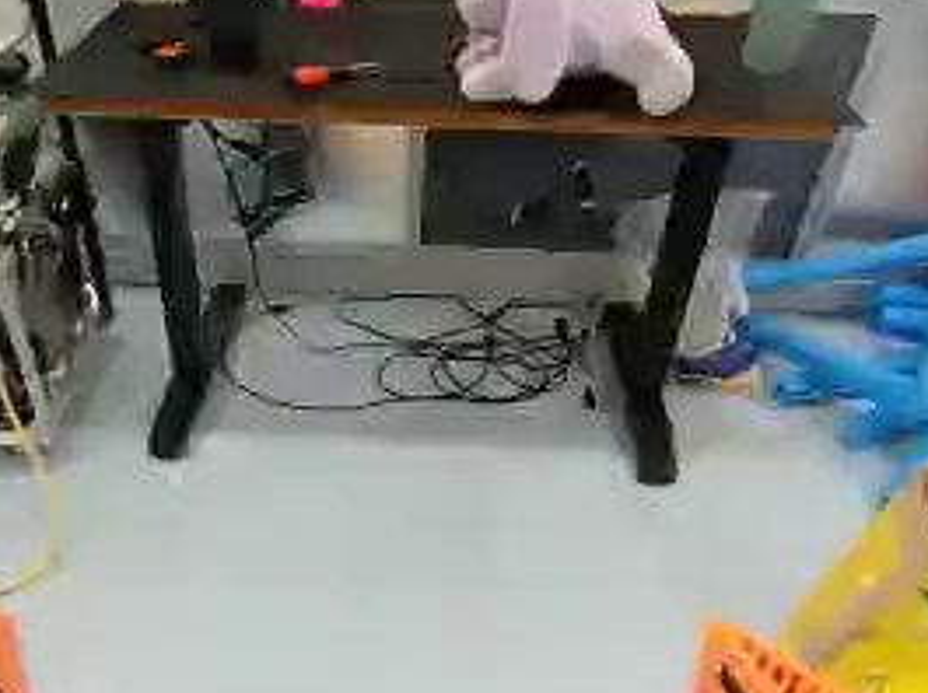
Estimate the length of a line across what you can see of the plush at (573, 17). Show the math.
Physical size ≈ 26.6 cm
Edges: (455, 10), (671, 24)
Apparent size = √((671 - 455)² + (24 - 10)²) = 216 px
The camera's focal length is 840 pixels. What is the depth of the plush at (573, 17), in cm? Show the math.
Distance from the camera = focal length × physical size / apparent size = 840 × 26.6 / 216 = 103.4 cm
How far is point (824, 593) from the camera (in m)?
1.119
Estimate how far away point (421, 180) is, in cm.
179.6
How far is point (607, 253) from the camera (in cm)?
185.8
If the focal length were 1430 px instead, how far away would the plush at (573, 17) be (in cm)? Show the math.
Distance from the camera = focal length × physical size / apparent size = 1430 × 26.6 / 216 = 176.1 cm
